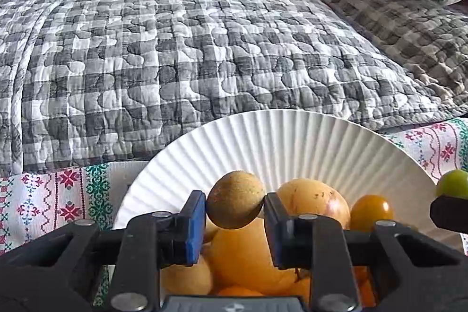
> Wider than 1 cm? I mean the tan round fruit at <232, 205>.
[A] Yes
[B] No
A
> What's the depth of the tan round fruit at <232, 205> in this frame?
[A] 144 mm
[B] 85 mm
A
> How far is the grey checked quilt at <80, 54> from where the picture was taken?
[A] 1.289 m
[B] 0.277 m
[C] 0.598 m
B
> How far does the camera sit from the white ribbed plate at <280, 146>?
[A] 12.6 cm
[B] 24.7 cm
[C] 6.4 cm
B
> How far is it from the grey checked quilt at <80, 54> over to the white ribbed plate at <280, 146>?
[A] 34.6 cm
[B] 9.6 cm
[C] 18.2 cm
C
